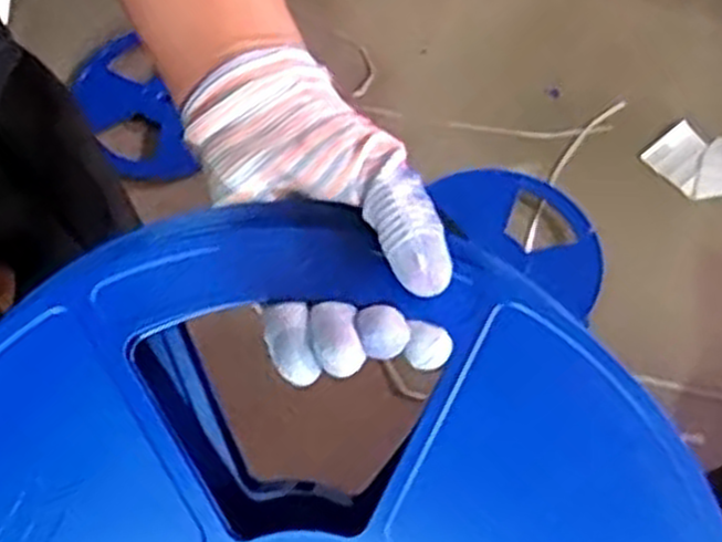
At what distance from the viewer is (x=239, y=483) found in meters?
0.354

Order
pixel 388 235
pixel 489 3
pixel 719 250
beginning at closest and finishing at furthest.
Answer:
pixel 388 235 < pixel 719 250 < pixel 489 3

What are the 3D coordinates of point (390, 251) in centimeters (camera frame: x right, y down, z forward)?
(1.2, -0.7, 34.2)

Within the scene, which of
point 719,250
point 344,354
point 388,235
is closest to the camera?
point 344,354

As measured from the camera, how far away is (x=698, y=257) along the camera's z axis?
135.6 cm

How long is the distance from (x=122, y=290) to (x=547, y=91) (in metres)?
1.272

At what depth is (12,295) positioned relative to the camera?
435 mm

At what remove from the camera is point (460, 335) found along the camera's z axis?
34.0 centimetres

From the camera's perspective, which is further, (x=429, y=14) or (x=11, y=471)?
(x=429, y=14)

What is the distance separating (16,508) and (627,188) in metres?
1.260

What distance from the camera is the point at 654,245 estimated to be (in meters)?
1.400

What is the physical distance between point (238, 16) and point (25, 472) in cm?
19.8

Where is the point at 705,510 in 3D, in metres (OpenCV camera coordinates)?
(0.127, 0.088, 0.322)

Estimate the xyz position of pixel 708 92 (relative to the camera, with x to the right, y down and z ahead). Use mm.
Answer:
(608, -311, 1560)

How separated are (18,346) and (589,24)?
1452mm

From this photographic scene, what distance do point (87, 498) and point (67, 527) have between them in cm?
1.2

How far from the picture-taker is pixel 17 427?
32.9cm

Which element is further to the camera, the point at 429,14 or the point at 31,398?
the point at 429,14

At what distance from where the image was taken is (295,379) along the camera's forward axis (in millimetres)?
320

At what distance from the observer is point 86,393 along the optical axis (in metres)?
0.326

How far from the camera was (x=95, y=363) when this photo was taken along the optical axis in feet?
1.074

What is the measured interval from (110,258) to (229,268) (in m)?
0.046

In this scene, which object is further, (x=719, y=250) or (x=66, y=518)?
(x=719, y=250)
